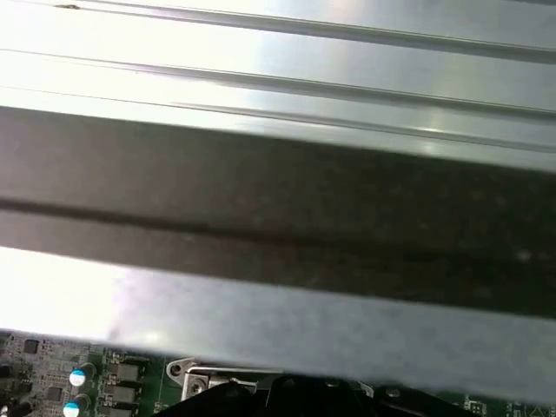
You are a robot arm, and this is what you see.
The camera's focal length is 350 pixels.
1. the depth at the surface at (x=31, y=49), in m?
~0.213 metres
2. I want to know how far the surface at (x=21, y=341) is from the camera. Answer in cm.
~17.3 centimetres
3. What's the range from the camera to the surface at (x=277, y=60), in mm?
~208 millimetres
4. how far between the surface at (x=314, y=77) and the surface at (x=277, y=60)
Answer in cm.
~2.5 centimetres
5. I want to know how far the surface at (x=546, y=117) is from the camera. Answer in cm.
~19.7 centimetres
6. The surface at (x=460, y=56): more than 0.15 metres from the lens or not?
yep
